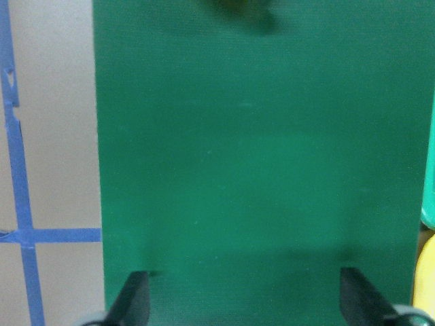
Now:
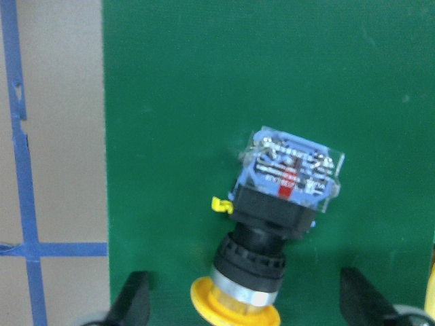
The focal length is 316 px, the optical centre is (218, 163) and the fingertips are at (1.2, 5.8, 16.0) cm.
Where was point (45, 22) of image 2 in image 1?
[36, 7]
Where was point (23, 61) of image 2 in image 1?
[15, 47]
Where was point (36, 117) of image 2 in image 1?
[29, 105]
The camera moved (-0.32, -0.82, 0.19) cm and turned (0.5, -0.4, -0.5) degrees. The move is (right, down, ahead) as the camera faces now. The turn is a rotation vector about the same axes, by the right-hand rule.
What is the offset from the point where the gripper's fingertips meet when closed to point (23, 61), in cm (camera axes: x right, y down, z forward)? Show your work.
Same point in image 1: (15, 47)
Lens distortion: small
Without the rotation = (15, 47) rotated by (-0.5, 0.4, 0.5) degrees = (20, 49)
Parallax in y = 49 − 61 = -12 px
Pixels from centre = 49 − 163 = -114 px
Depth = (focal length × move down − pixels from centre × move ahead) / parallax = (316 × (-0.82) − (-114) × 0.19) / (-12) = (-259.12 − (-21.66)) / (-12) = -237.46 / (-12) = 19.8 cm
Right of the camera = (x − centre x) × depth / focal length = (23 − 218) × 19.8 / 316 = -12.2 cm
Down from the camera = (y − centre y) × depth / focal length = (61 − 163) × 19.8 / 316 = -6.4 cm
From the fingertips = (right, down, depth) − fingertips = (-12.2, -6.4, 19.8) − (1.2, 5.8, 16.0) = (-13.4, -12.2, 3.8) cm
Is that point where the fingertips would close? no
